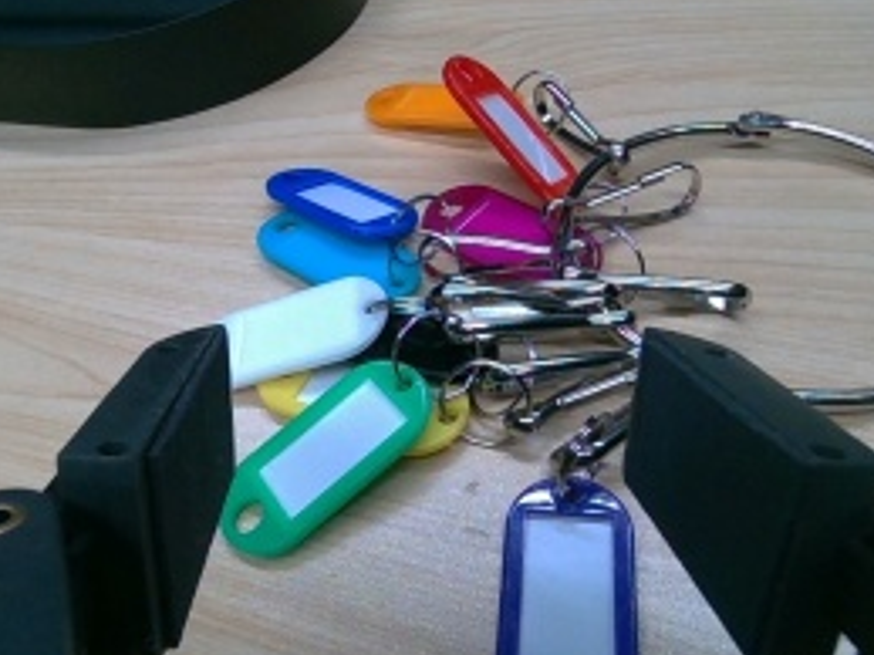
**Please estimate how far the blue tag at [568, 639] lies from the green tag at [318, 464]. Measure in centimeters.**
5.3 cm

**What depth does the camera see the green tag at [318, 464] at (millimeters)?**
138 mm

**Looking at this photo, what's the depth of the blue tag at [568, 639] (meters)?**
0.115 m

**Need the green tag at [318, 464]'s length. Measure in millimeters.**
48 mm

